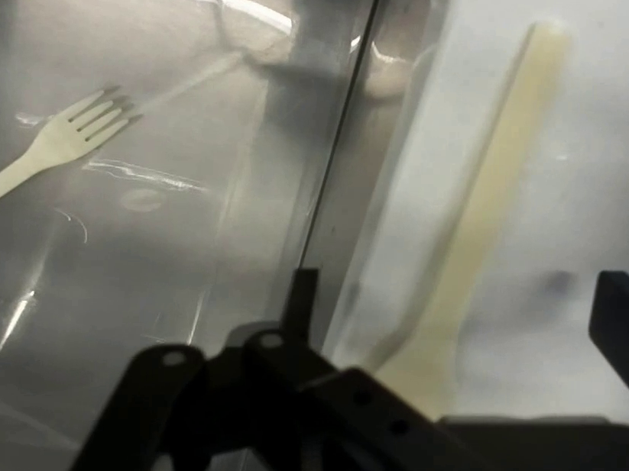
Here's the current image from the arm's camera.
please estimate depth for point (489, 256)
(in centimetres) Digits only.
16.5

Which is closer to where the photo was taken from, point (272, 186) or point (432, 328)?
point (432, 328)

Tell me how far into the scene point (174, 64) sits, measured from the camera. (in centimetres) Digits only.
30.6

Which one's nearer, point (225, 326) or point (511, 275)?
point (511, 275)

